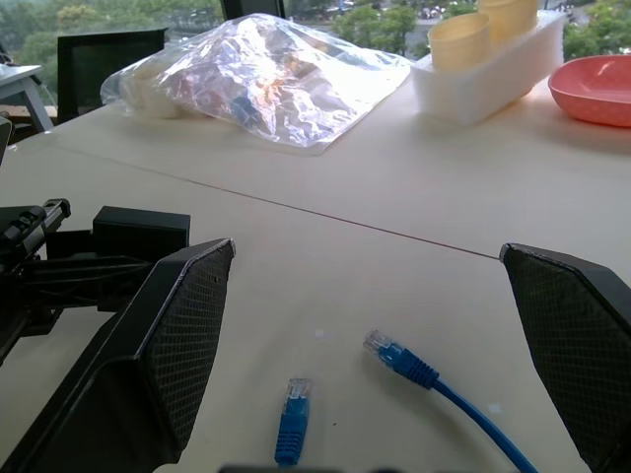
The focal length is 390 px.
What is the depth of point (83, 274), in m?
0.179
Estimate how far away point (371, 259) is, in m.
0.264
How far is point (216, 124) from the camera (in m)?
0.520
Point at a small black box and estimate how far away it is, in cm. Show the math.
Pixel: (148, 236)
Edge pixels: (94, 230), (188, 240)
Size in the image = √((188 − 94)² + (240 − 230)²) = 95 px
Real size ≈ 4.6 cm
Depth = focal length × real size ÷ size in the image = 390 × 4.6 ÷ 95 = 18.9 cm
